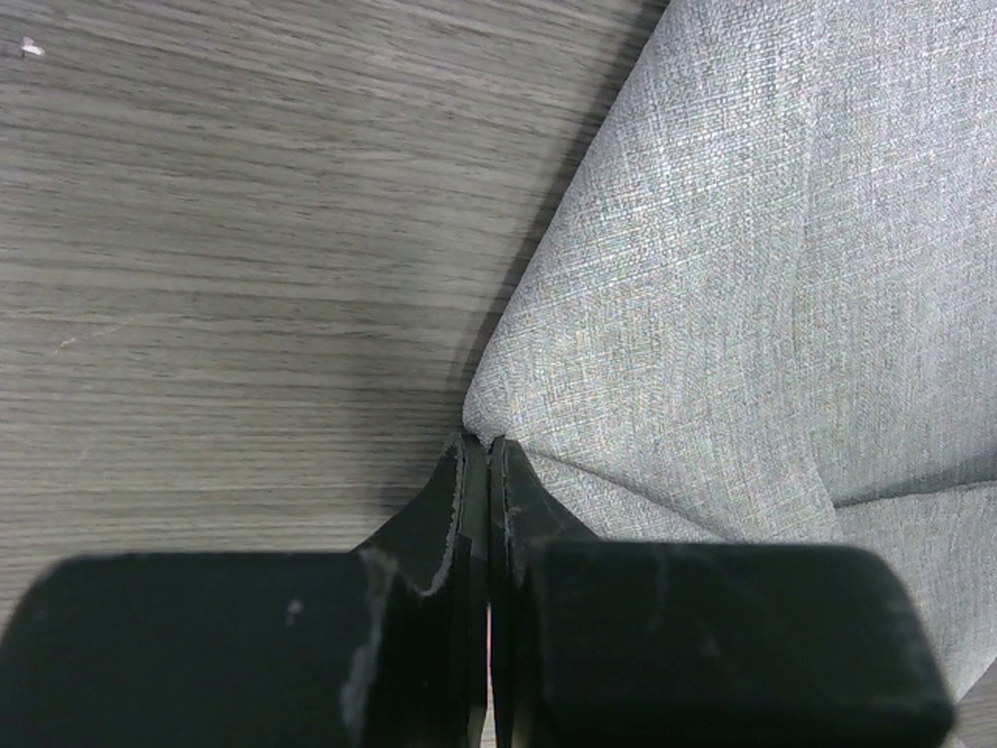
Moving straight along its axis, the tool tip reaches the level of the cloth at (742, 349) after 3 cm.
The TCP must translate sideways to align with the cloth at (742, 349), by 7 cm right.
